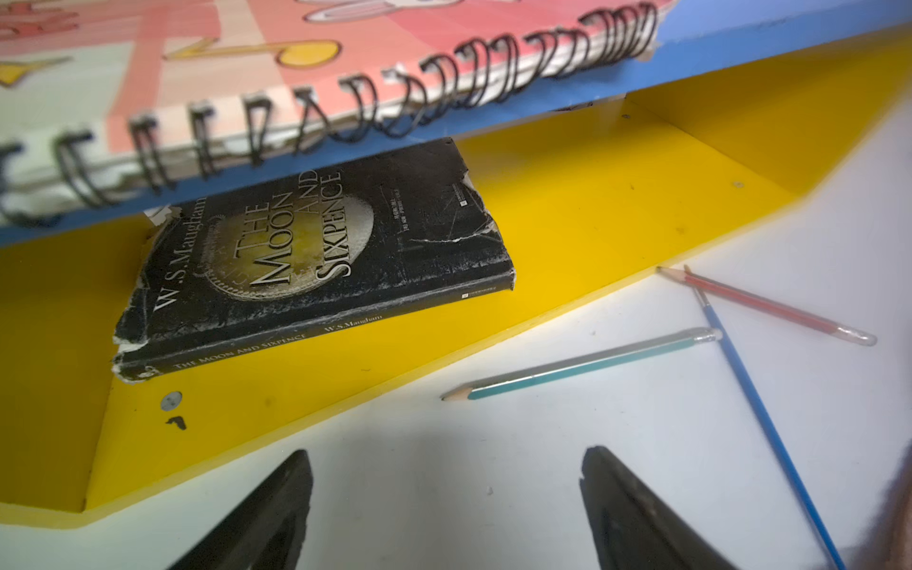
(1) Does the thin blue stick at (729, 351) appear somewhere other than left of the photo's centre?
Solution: yes
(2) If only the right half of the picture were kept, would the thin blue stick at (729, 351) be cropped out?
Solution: no
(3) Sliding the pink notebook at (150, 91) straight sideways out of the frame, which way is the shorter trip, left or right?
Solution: left
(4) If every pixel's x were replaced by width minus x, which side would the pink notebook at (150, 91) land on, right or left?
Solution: right
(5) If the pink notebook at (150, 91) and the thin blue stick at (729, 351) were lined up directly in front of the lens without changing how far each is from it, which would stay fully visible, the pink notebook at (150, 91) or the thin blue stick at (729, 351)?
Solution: the pink notebook
